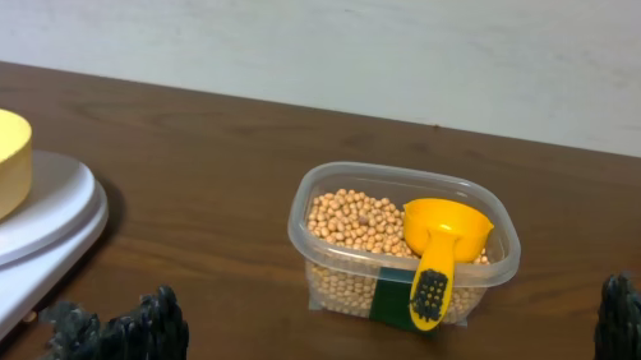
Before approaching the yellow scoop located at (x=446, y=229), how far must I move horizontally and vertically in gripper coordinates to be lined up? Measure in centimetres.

4.5 to the right; 8.2 down

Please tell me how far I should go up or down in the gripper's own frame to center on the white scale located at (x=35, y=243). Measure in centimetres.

7.5 down

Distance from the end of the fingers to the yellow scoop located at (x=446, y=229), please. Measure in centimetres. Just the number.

20.6

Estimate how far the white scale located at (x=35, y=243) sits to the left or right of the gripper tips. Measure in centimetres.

22.5 to the left

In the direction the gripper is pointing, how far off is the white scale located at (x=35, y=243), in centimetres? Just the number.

15.1

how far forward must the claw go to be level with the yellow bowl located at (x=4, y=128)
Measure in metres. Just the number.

0.216

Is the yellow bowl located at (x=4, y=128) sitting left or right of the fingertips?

left

